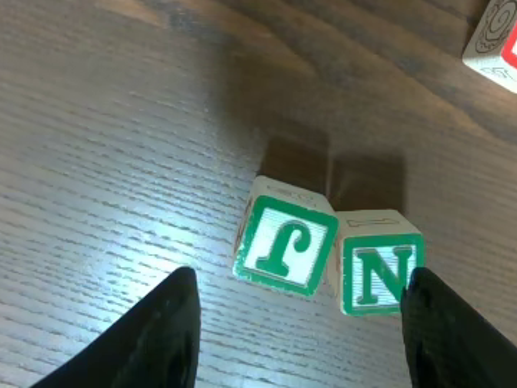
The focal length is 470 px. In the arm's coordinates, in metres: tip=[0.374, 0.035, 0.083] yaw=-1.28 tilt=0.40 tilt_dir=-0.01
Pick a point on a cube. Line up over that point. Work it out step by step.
Cube: pixel (286, 234)
Where the gripper would land: (271, 217)
Error right in the image ~ 0.005 m
Error up in the image ~ -0.006 m
Image right, in the arm's axes = (cos(yaw), sin(yaw)) = (cos(-1.28), sin(-1.28)) = (0.287, -0.958)
Image up, in the arm's axes = (-sin(yaw), cos(yaw)) = (0.958, 0.287)
Move = error right * image right + error up * image up = 0.005 * (0.287, -0.958) + (-0.006) * (0.958, 0.287) = (-0.004, -0.007) m
New position = tip + move = (0.374, 0.035) + (-0.004, -0.007) = (0.370, 0.028) m
Length of the move = sqrt((-0.004)**2 + (-0.007)**2) = 0.008 m
Lined up to begin with (within 0.02 m)? 0.008 < 0.02, so yes
